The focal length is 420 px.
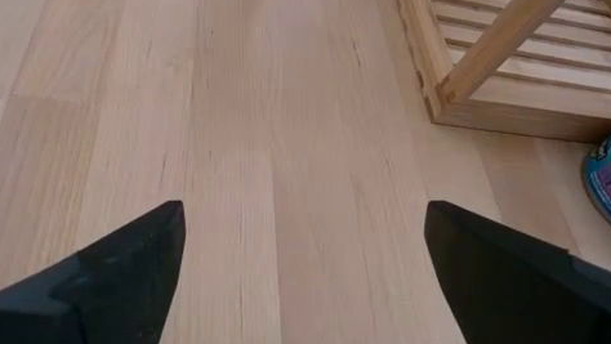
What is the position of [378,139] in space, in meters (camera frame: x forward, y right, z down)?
(0.261, 0.044, -0.020)

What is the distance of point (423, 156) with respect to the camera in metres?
0.27

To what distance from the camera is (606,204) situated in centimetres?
27.7

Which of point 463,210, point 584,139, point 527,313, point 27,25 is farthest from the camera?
point 584,139

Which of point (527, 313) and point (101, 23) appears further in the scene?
point (101, 23)

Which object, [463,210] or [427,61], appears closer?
[463,210]

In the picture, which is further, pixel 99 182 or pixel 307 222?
pixel 307 222

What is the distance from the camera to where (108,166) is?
0.20m

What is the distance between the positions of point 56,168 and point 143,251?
14.8cm

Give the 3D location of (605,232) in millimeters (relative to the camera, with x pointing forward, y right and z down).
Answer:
(277, 185, 37)

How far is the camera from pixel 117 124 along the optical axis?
0.698ft

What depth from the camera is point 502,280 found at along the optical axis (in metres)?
0.08

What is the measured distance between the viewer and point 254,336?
18.2cm

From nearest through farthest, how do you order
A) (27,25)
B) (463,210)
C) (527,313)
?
(527,313) → (463,210) → (27,25)

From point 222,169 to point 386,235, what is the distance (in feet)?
0.31

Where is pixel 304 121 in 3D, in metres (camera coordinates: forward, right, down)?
(0.251, -0.001, -0.031)

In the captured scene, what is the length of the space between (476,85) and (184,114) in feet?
0.57

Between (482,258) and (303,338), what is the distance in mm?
122

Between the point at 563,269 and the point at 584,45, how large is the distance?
1.279 ft

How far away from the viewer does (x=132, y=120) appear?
0.22m

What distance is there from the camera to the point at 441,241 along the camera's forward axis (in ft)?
0.34

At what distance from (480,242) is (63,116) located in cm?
20.5

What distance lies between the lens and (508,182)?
275mm
